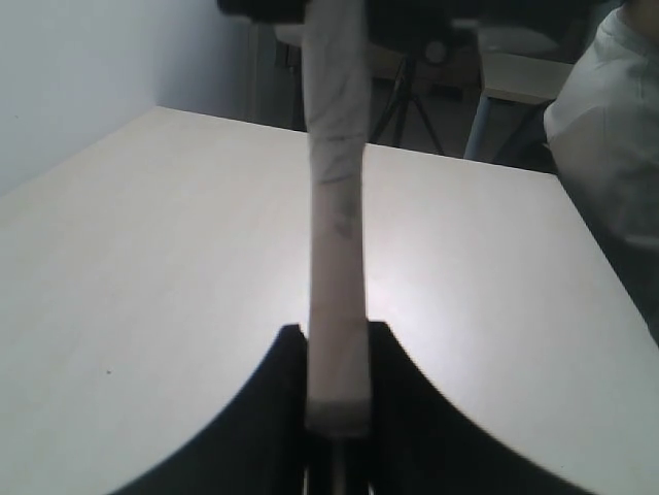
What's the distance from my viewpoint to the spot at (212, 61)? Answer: 107.6 cm
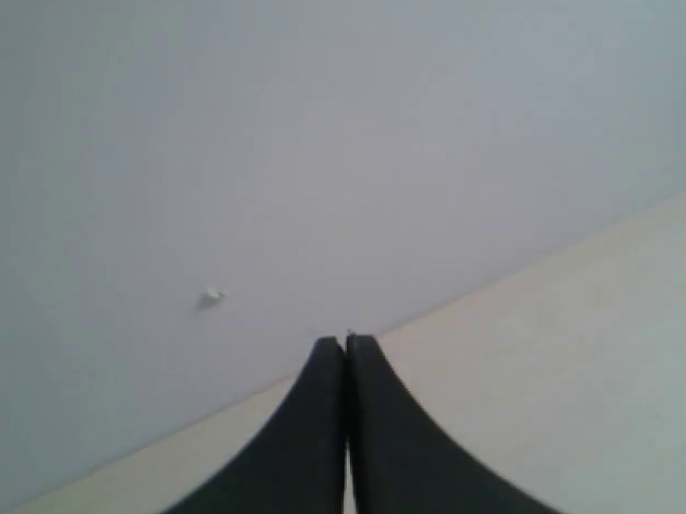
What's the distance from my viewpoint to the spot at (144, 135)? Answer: 41.5 cm
